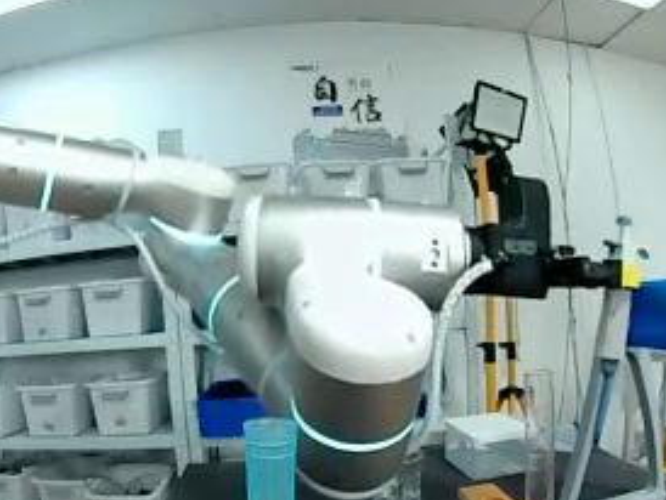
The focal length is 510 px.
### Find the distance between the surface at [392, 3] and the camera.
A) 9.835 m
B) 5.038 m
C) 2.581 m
C) 2.581 m

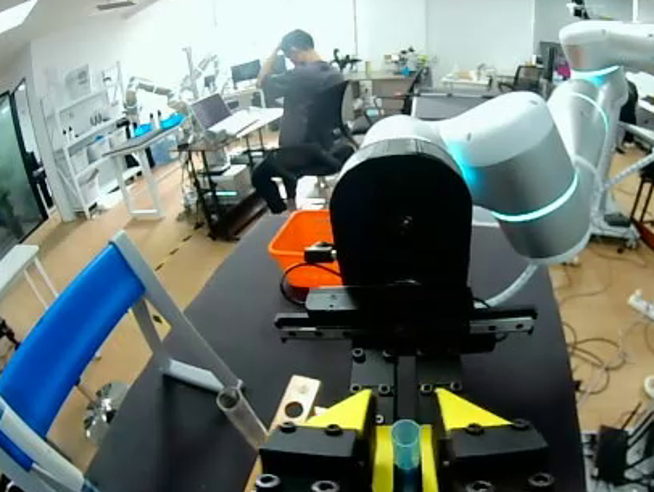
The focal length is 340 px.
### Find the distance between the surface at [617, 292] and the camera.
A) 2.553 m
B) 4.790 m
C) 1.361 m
C) 1.361 m

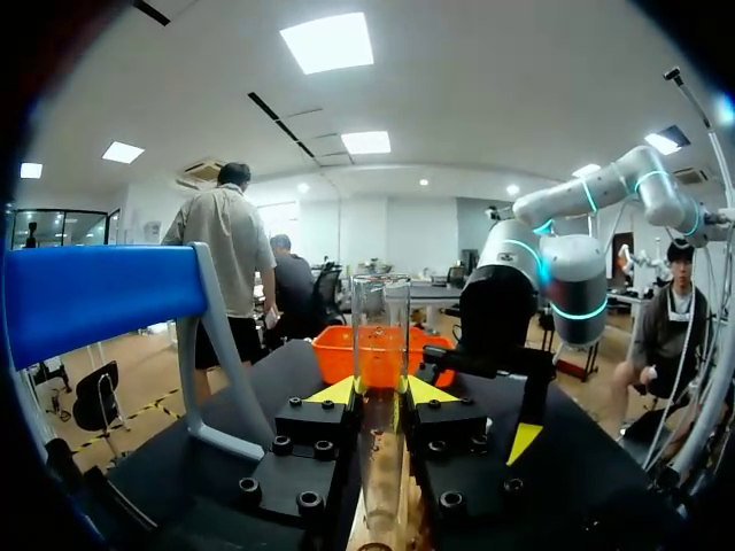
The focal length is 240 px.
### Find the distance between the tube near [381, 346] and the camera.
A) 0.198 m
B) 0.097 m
B) 0.097 m

